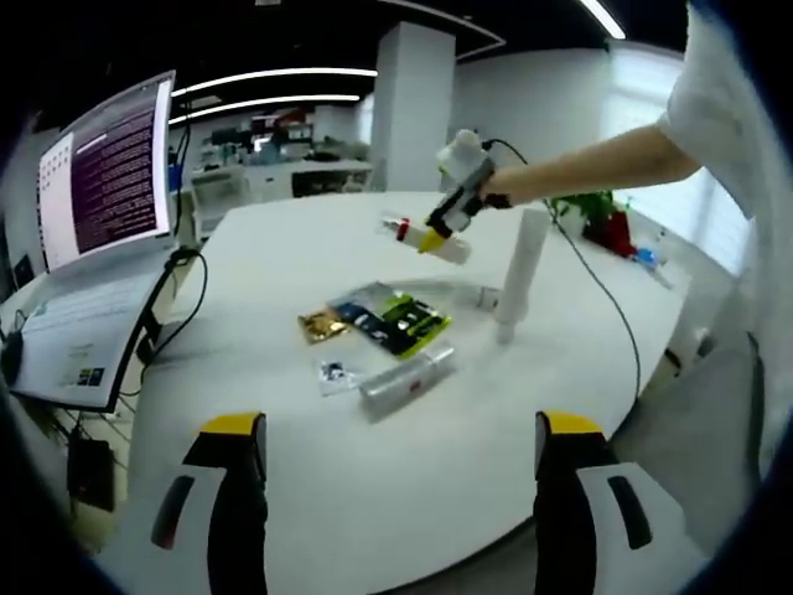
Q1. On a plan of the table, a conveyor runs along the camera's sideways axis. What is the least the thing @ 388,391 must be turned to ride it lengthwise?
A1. 39 deg.

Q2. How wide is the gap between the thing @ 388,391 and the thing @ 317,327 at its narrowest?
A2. 110 millimetres.

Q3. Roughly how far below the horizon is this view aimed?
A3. 33 deg.

